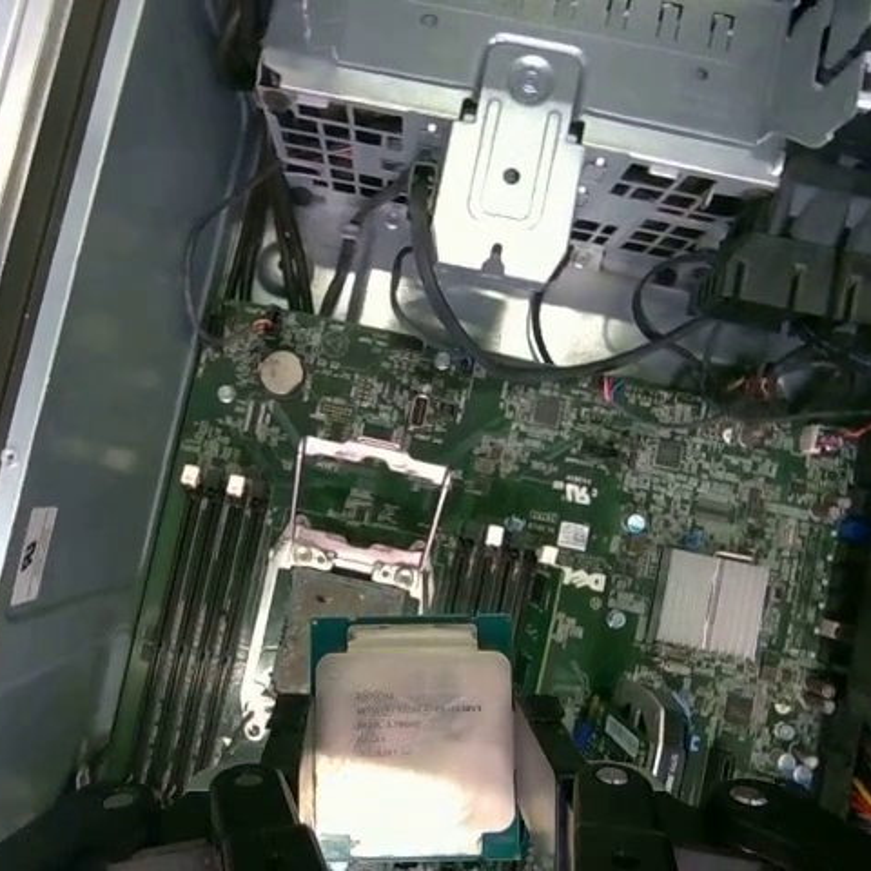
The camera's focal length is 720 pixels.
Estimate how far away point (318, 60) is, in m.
0.26
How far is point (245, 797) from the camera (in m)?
0.10
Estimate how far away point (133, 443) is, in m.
0.28
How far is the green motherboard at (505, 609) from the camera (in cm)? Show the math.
Physical size ≈ 29.9 cm
Endpoints: (159, 538), (807, 671)
Size in pixels = √((807 − 159)² + (671 − 538)²) = 662 px
Distance = focal length × physical size ÷ size in pixels = 720 × 29.9 ÷ 662 = 32.5 cm
